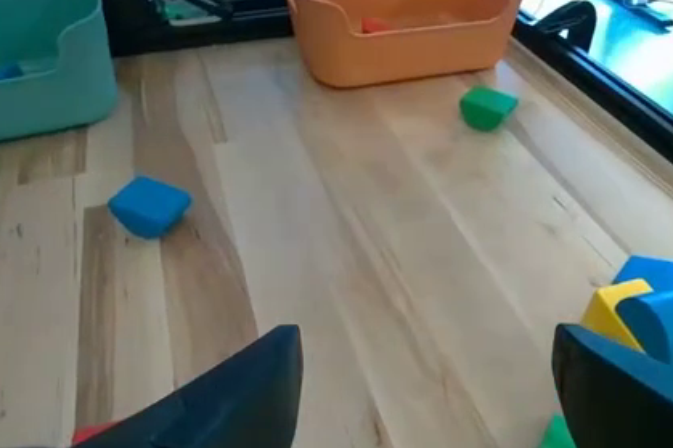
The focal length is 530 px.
In a mirror-image copy of this picture, where would the small blue block at (146, 206) be relative to the green block at (487, 105): left or right?
right
Looking from the camera, where would a wedge on the green block at (487, 105) stop it from drifting sideways into the small blue block at (146, 206), left or right?
left
After rotating the image 180 degrees, would the small blue block at (146, 206) be shown higher than the green block at (487, 105)?
yes
